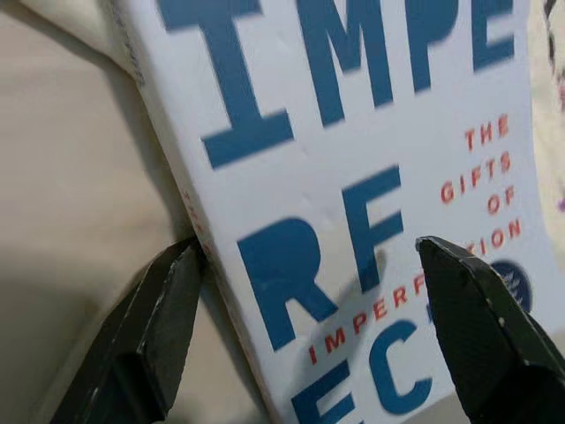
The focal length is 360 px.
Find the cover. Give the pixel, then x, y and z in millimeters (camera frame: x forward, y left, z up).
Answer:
(353,132), at (102, -19, 22)

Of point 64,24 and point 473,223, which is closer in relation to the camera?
point 64,24

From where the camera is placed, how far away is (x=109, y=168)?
92 millimetres

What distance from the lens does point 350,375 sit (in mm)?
122

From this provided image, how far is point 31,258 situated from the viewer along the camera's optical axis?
0.278 ft

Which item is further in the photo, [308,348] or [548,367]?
[308,348]

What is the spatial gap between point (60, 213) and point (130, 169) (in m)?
0.019

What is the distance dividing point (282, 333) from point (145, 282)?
0.146 ft

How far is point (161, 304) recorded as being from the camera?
7.5 centimetres

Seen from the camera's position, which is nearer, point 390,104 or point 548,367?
point 548,367

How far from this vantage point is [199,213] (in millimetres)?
88

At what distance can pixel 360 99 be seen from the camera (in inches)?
3.96

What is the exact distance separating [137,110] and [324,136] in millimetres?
50

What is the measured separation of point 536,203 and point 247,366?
126 mm

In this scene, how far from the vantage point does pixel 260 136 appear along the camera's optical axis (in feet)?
0.285

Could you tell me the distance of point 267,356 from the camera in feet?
0.345

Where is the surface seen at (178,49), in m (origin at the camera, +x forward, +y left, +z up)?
(0.077, 0.022, 0.034)

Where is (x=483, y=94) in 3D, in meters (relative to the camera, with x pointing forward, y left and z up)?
(0.121, -0.066, 0.039)
